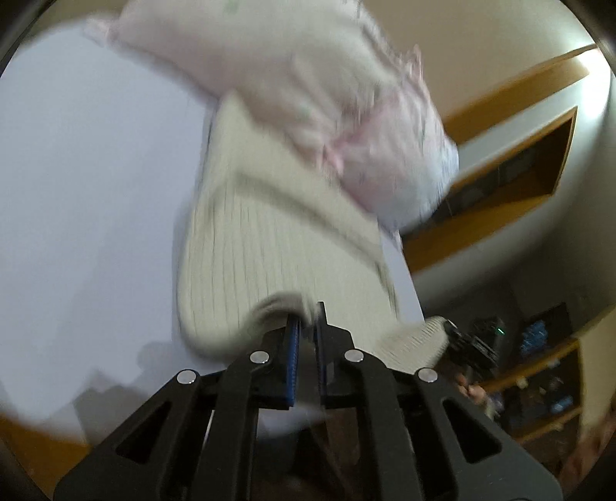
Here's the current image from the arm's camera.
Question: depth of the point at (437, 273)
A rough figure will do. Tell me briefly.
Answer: 1.89 m or so.

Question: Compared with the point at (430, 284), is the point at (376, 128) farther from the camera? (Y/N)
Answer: N

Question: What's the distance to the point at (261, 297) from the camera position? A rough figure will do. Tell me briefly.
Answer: 0.22 m.

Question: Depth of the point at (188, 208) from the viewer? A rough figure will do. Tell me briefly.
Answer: Roughly 0.20 m from the viewpoint.

